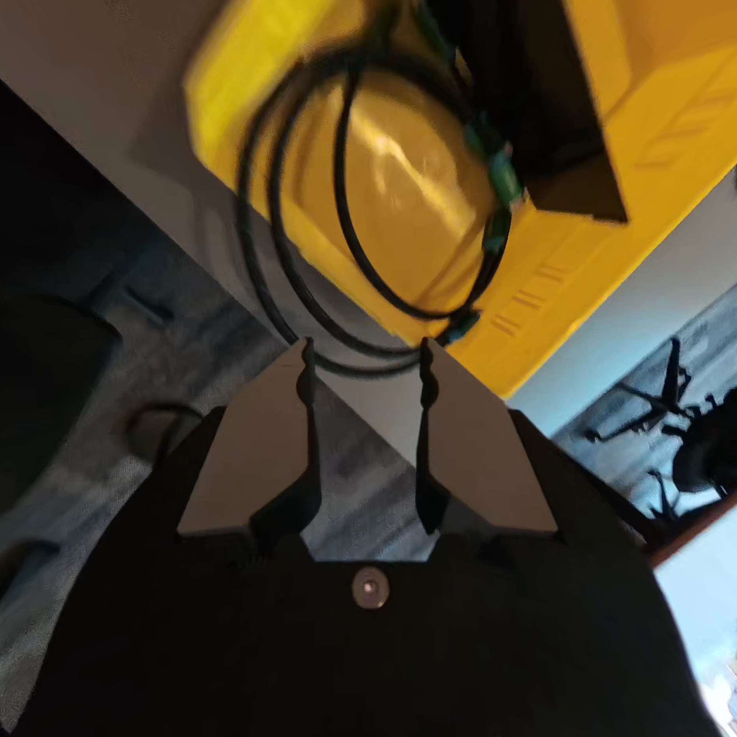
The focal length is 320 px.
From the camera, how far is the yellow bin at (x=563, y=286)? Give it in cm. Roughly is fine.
22 cm
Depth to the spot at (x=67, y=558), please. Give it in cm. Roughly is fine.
111 cm
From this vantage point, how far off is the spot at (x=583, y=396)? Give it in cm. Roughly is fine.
41 cm
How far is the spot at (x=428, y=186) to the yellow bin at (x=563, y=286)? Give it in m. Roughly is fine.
0.12 m
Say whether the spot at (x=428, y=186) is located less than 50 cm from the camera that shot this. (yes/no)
Yes
